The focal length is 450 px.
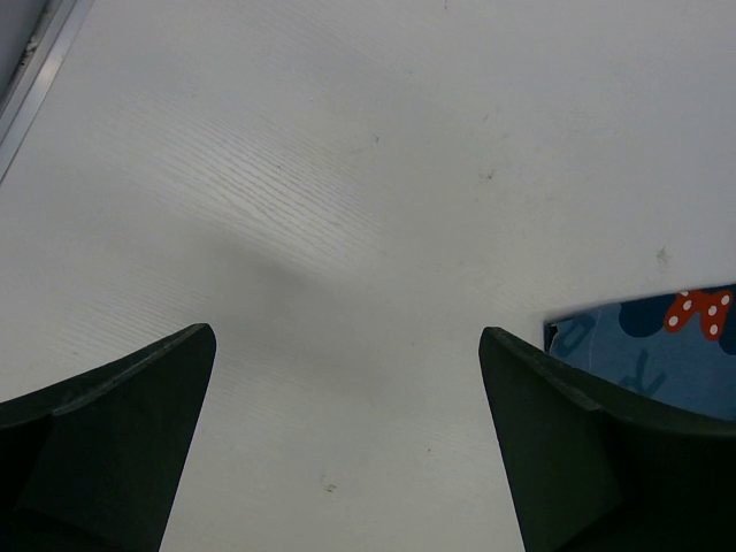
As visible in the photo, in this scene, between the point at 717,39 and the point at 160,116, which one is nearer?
the point at 160,116

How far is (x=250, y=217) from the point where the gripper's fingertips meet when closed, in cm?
18.5

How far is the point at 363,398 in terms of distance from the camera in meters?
0.35

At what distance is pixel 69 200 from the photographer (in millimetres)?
279

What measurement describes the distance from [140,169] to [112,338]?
0.11 metres

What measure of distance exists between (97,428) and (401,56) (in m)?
0.31

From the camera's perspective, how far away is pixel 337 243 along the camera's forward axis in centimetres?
32.6

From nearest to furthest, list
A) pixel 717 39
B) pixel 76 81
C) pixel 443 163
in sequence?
pixel 76 81
pixel 443 163
pixel 717 39

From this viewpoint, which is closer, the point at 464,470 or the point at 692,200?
the point at 464,470

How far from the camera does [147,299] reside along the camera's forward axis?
11.76 inches

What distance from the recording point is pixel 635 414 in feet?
0.25

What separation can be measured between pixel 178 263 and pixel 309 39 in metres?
0.18

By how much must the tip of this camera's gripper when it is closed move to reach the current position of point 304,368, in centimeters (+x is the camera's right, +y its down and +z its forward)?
(-3.8, 4.6, 18.3)

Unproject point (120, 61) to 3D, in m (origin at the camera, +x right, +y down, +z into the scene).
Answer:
(-0.151, -0.138, 0.276)

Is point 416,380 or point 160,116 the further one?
point 416,380

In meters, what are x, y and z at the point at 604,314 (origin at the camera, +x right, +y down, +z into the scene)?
(0.210, 0.027, 0.389)

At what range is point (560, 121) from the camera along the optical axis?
0.36 m

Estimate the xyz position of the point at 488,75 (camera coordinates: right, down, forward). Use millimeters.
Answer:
(95, -158, 338)

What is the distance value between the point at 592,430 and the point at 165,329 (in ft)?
0.94

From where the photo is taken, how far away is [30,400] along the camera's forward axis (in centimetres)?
8.4

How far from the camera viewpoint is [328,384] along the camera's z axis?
339 millimetres

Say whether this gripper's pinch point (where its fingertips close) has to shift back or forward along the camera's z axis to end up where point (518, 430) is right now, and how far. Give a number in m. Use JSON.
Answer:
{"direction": "back", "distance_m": 0.035}

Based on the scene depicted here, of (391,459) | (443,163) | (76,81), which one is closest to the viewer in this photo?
(76,81)

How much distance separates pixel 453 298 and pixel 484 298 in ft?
0.09

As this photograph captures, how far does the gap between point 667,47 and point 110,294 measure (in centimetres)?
47.9

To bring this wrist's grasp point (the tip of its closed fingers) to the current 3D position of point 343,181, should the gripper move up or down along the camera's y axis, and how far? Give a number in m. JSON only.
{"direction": "up", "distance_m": 0.090}

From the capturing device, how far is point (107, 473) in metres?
0.09
